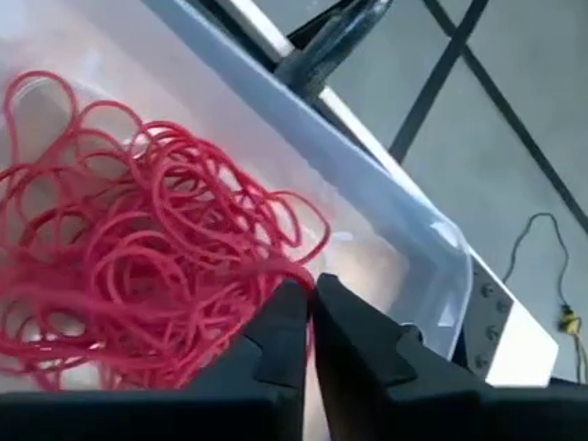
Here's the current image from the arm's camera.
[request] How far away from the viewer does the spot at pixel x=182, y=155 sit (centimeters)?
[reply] 18.5
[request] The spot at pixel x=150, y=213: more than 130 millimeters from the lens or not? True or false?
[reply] True
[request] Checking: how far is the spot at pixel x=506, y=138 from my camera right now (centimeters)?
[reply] 188.3
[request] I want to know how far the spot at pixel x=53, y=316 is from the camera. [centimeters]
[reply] 16.7
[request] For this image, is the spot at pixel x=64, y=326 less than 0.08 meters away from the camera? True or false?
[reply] False
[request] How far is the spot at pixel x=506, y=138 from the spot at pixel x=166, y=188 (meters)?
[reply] 1.961
